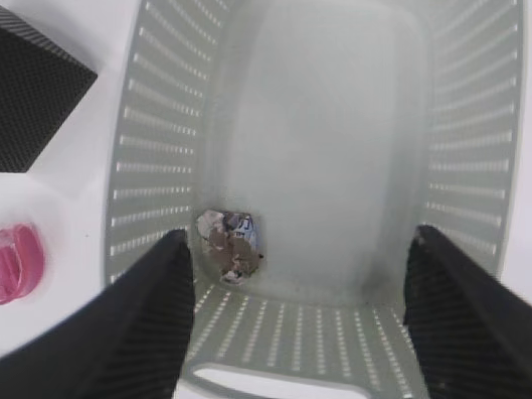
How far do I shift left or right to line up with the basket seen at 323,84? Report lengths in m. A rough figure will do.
0.02 m right, roughly.

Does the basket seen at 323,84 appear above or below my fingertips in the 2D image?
The basket seen at 323,84 appears above the fingertips in the 2D image.

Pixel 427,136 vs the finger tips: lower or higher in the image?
Pixel 427,136 is higher in the image.

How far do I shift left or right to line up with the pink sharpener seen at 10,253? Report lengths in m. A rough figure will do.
0.15 m left, roughly.

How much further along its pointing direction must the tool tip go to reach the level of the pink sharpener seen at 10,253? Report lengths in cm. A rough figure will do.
The pink sharpener seen at 10,253: 12 cm.

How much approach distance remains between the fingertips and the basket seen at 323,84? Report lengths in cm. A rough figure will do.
17 cm more.

